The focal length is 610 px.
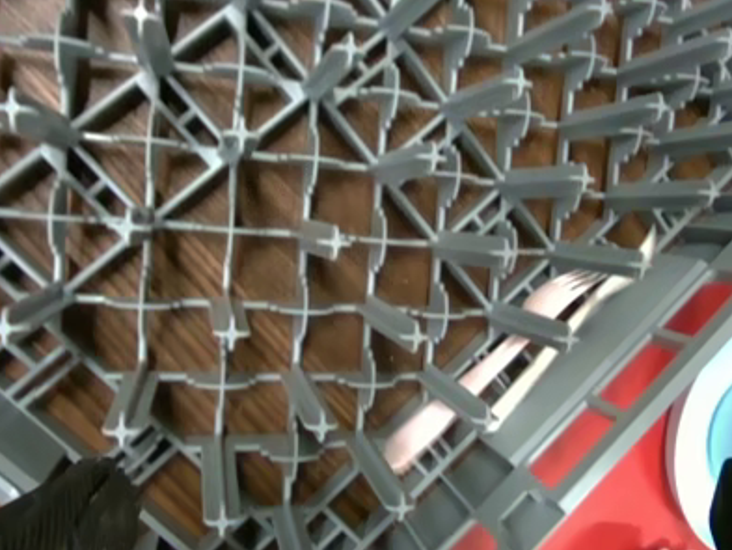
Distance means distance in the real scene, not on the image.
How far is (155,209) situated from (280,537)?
0.553ft

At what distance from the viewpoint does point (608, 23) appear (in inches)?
13.70

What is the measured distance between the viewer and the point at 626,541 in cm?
39.9

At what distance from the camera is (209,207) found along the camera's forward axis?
311mm

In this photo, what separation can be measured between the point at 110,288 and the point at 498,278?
0.20 m

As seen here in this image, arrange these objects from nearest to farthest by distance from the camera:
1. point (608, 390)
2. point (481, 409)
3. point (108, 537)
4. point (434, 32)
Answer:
1. point (108, 537)
2. point (481, 409)
3. point (434, 32)
4. point (608, 390)

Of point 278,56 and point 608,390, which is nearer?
point 278,56

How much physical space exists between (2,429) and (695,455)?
0.40 meters

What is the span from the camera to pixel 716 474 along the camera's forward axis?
387 mm

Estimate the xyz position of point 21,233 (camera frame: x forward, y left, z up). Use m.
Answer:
(0.292, 0.157, 0.019)

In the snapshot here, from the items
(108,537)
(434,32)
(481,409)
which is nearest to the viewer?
(108,537)

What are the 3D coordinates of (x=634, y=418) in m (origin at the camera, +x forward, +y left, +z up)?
(0.275, -0.127, -0.068)

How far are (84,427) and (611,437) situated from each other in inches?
10.02

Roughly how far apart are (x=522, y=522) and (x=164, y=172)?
240 mm

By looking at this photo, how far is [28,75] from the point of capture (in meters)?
0.29

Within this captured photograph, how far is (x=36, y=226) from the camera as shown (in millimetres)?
293

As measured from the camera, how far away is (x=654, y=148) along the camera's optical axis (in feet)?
1.19

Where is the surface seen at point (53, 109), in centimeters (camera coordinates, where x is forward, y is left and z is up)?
(28.9, 14.2, 7.6)

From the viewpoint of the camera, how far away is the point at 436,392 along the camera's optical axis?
30.6cm

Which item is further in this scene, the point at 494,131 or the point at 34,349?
the point at 494,131

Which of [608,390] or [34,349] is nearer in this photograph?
[34,349]

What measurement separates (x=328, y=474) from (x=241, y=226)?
0.469 ft

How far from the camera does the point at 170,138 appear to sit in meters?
0.30
